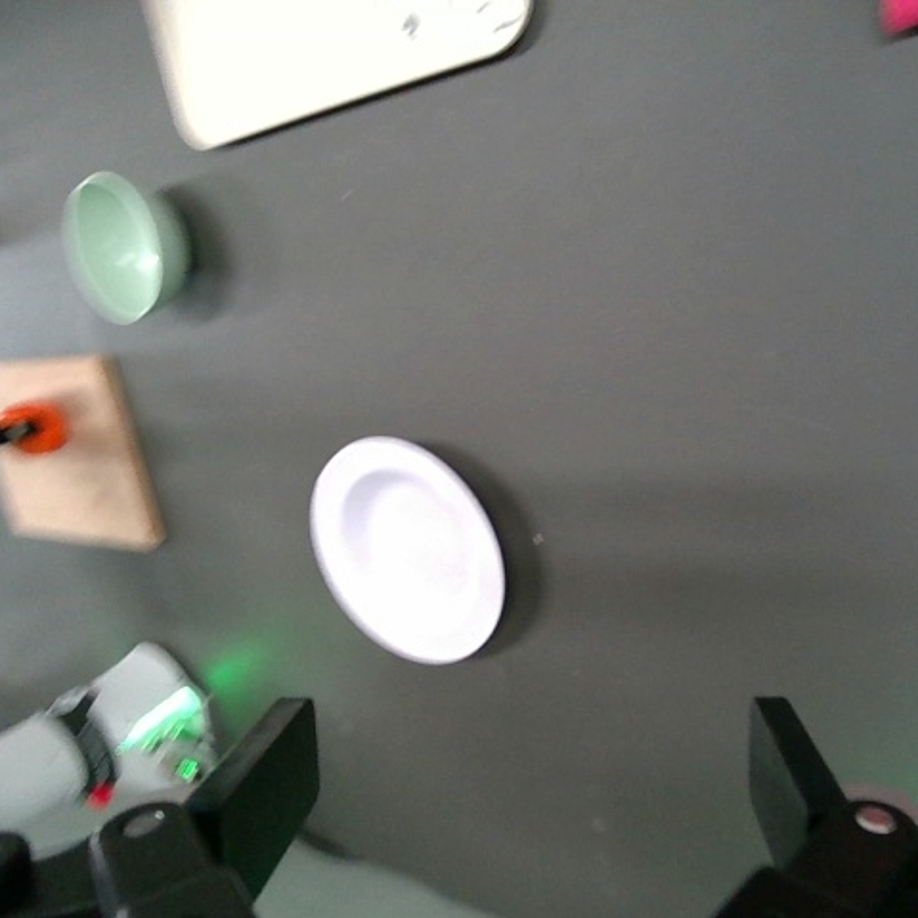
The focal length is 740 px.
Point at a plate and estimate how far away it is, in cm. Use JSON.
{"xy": [402, 534], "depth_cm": 70.1}
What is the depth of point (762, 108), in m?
0.45
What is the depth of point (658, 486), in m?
0.57
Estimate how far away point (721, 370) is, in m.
0.52
